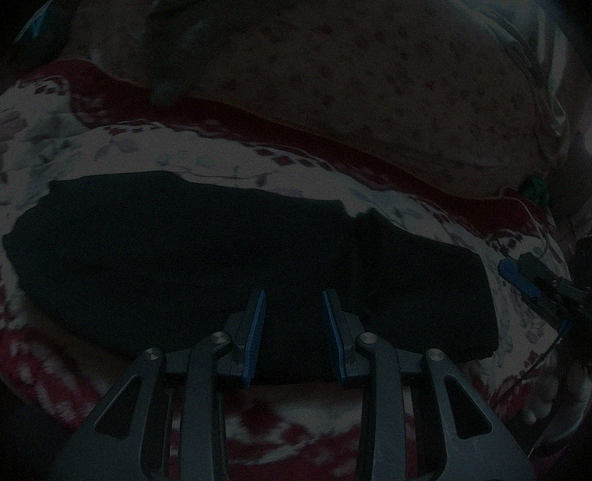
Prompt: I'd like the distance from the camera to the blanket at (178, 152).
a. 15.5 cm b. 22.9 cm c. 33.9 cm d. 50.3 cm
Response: b

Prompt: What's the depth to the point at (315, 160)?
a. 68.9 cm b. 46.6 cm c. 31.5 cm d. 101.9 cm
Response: c

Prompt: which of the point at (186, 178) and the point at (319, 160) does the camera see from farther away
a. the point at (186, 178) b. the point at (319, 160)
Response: b

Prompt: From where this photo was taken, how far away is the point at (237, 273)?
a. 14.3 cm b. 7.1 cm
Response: a

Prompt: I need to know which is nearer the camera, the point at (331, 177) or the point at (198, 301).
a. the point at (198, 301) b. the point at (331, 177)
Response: a

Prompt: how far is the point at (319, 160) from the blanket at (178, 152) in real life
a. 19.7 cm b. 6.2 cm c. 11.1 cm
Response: a

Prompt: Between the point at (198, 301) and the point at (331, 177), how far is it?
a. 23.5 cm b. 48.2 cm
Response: a

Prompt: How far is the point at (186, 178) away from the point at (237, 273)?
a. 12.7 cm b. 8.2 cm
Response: a

